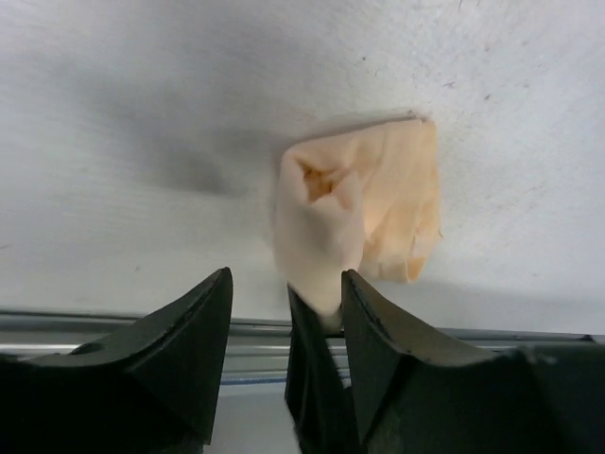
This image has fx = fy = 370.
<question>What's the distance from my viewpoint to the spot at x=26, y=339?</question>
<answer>22.1 centimetres</answer>
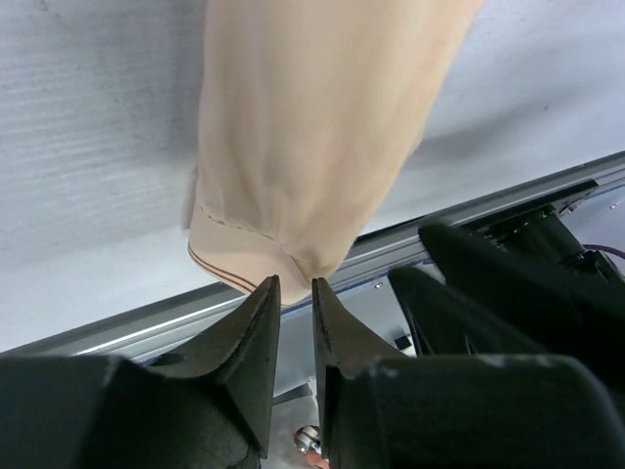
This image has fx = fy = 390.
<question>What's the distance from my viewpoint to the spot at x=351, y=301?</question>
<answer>41.8 centimetres</answer>
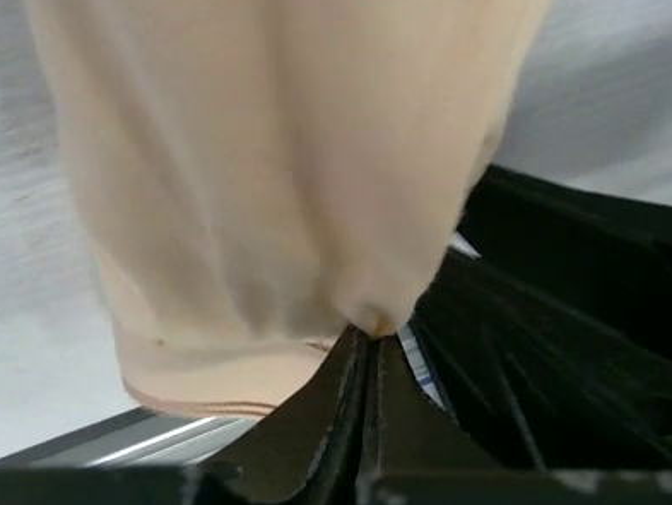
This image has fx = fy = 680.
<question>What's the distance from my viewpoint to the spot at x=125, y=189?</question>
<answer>14.3 centimetres</answer>
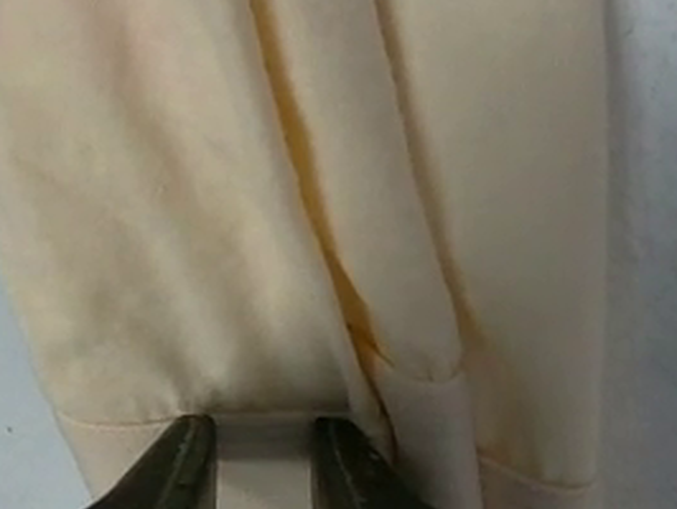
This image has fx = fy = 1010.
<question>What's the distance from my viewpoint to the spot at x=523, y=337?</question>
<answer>12.7 centimetres</answer>
